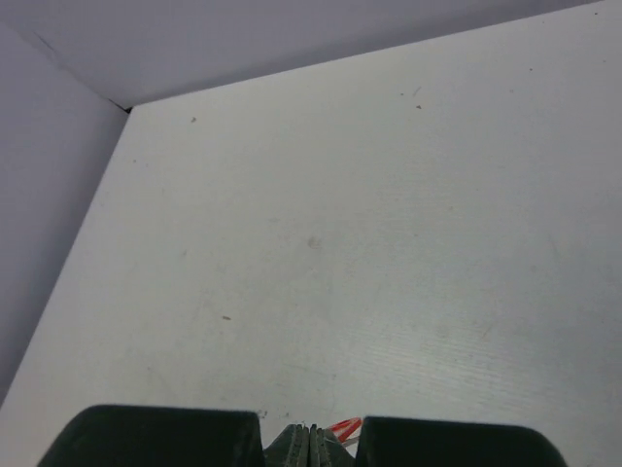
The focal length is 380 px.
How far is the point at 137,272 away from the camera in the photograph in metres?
0.52

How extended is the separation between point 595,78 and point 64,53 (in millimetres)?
728

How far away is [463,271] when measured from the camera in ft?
1.00

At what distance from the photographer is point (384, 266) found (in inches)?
13.35

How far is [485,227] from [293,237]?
0.18 metres

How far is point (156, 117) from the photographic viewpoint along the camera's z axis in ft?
2.01

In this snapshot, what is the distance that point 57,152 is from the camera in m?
0.66

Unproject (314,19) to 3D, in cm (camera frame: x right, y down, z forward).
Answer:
(0.6, -25.0, 44.9)

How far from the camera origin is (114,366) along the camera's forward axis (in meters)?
0.48

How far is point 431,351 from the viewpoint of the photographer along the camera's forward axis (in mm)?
298

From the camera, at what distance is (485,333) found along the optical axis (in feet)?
0.93

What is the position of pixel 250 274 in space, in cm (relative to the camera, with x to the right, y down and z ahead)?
(-6.3, 4.6, 41.3)

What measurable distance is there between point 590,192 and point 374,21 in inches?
11.32

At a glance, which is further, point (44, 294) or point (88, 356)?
point (44, 294)

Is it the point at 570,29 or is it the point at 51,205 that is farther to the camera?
the point at 51,205

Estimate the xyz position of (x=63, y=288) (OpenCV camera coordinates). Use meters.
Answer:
(-0.390, 0.089, 0.603)

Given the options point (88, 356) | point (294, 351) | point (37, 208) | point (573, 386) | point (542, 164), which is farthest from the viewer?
point (37, 208)

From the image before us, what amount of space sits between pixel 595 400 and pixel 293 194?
304 millimetres

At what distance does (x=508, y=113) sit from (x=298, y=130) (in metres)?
0.22

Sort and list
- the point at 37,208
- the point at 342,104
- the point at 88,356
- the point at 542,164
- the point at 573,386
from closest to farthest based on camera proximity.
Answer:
the point at 573,386 < the point at 542,164 < the point at 342,104 < the point at 88,356 < the point at 37,208

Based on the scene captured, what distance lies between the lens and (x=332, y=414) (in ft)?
1.06

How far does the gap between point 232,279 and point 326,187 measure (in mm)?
145
